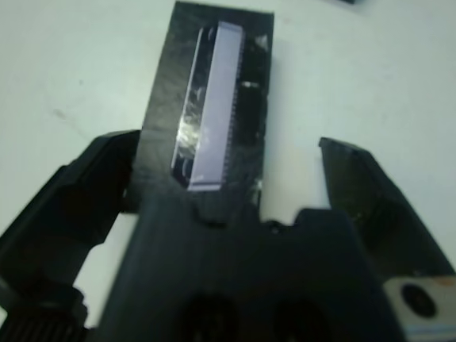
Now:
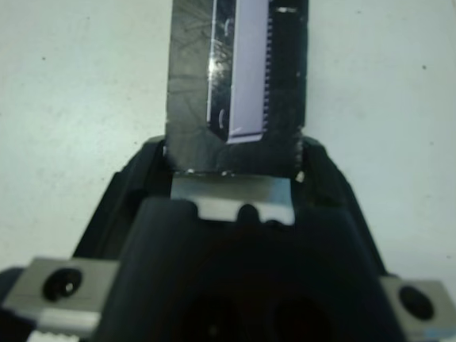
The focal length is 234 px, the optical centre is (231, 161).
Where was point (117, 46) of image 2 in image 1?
out of view
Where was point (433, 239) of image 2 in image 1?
out of view
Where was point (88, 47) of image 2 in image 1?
out of view
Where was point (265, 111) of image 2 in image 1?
moved
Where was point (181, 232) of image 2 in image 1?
on the gripper
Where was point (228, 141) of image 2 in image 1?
moved
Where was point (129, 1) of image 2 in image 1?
out of view
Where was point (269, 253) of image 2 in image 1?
on the gripper
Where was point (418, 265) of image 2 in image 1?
out of view
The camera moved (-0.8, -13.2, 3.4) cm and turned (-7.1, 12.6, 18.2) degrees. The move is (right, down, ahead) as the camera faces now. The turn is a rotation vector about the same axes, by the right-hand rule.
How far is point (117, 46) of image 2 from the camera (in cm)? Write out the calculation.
Same point in image 1: out of view, so can't triangulate
Depth by eye: about 14.1 cm
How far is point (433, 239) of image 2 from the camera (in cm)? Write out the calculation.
Same point in image 1: out of view, so can't triangulate
Depth by eye: about 14.1 cm
